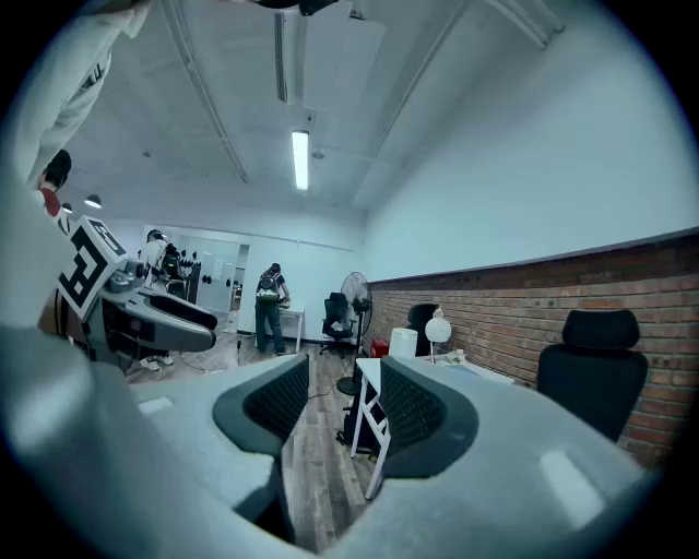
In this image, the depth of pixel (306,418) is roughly 46.2 in.
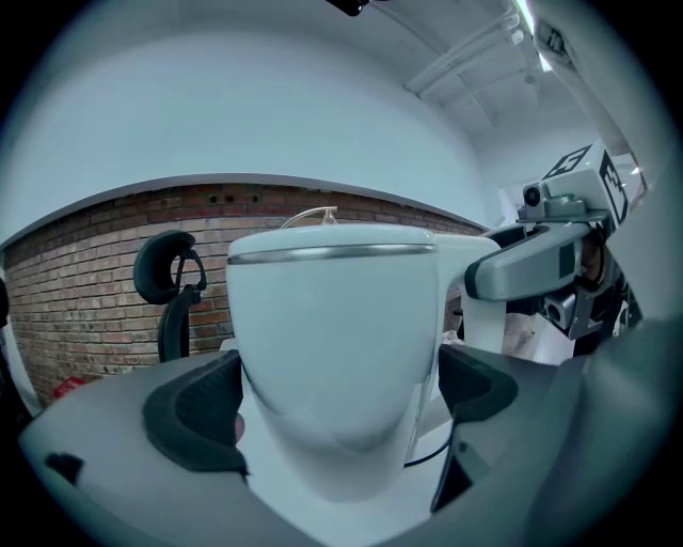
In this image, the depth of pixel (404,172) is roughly 37.1 in.
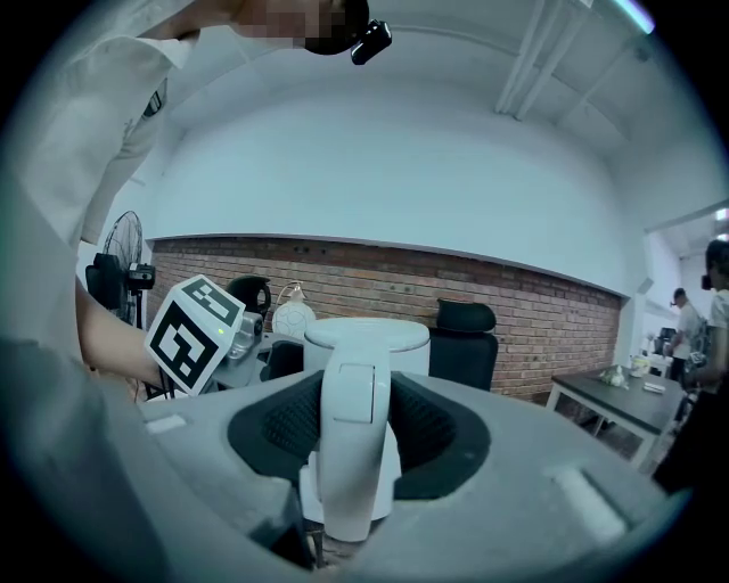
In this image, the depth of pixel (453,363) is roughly 27.9 in.
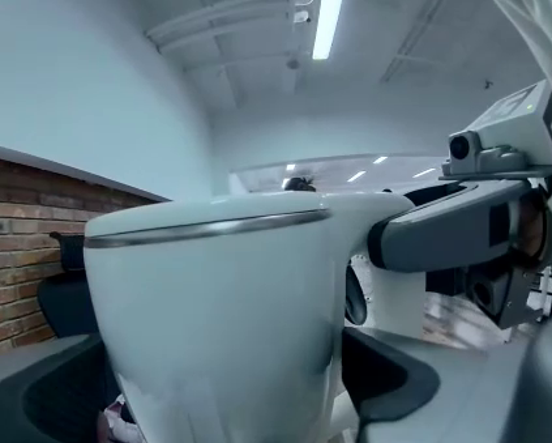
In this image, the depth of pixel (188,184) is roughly 69.4 in.
